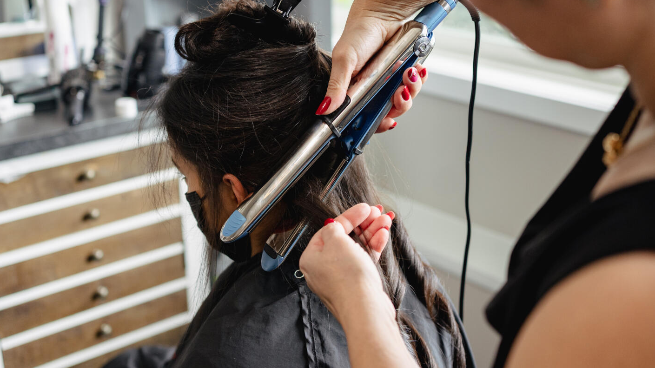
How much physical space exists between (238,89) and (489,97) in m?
1.15

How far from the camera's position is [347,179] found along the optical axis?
1.08 meters

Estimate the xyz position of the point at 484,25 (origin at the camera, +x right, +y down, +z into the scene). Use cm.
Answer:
(57, -58, 227)

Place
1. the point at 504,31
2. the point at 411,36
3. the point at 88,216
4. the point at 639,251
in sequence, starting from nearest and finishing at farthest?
the point at 639,251
the point at 411,36
the point at 88,216
the point at 504,31

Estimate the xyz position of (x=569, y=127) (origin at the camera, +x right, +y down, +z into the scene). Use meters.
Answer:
(0.66, -0.15, 1.72)

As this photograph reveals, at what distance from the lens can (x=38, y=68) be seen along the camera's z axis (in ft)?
6.93

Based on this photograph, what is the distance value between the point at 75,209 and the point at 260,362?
1.08 meters

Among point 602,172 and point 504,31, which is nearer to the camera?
point 602,172

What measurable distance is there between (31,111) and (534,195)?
150 cm

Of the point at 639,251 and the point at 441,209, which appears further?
the point at 441,209

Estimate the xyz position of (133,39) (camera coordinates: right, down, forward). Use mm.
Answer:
(-666, -498, 2160)

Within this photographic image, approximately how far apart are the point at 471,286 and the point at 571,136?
53 cm

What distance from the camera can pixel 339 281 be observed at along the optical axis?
0.73 metres

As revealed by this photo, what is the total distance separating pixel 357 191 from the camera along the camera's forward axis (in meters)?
1.09

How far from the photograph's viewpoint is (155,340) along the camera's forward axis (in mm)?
2093

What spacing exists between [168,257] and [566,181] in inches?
61.7

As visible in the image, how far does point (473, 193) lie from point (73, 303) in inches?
50.5

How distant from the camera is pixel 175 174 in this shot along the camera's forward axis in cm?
180

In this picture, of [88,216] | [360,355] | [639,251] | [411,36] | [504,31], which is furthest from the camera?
[504,31]

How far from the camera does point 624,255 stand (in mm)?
409

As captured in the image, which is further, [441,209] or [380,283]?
[441,209]

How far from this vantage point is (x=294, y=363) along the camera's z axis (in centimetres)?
92

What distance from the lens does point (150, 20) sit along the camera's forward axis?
86.6 inches
